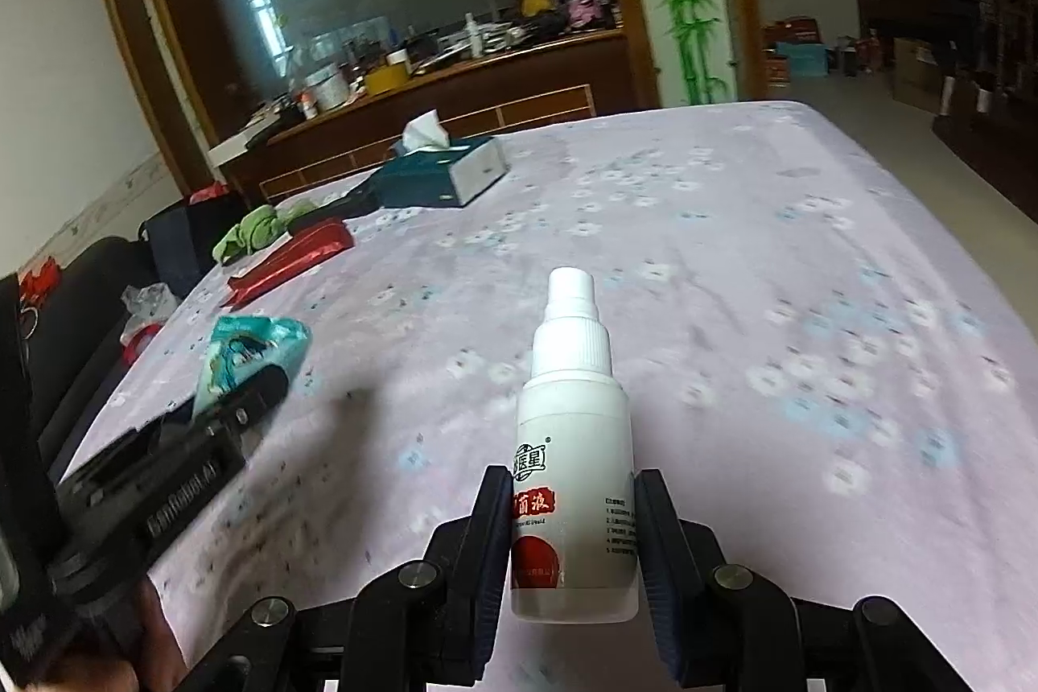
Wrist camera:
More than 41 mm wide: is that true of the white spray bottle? No.
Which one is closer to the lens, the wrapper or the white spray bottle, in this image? The white spray bottle.
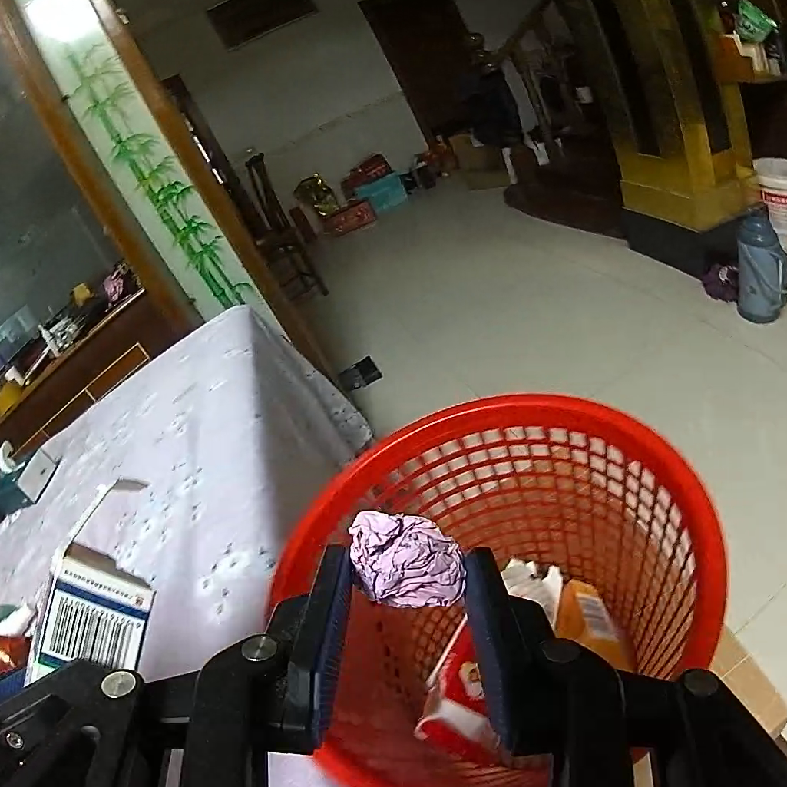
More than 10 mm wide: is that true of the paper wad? Yes.
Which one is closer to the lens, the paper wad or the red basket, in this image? The paper wad.
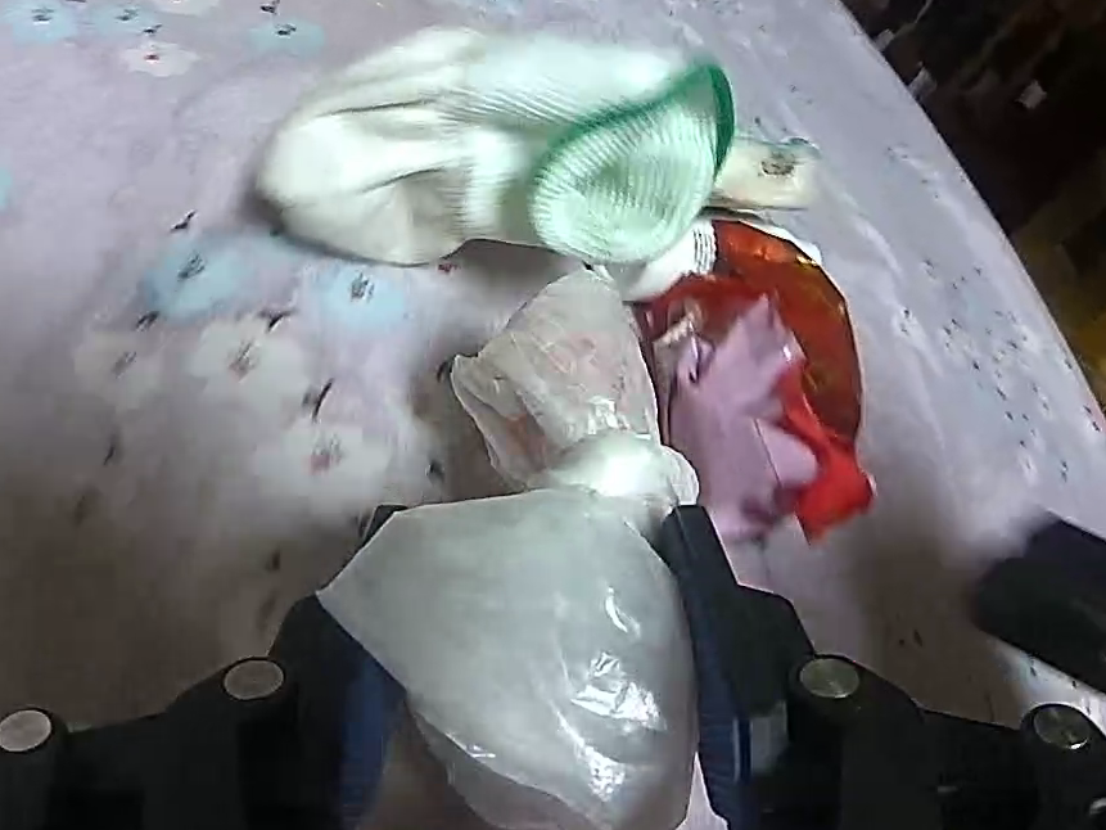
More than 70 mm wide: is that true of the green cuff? No.
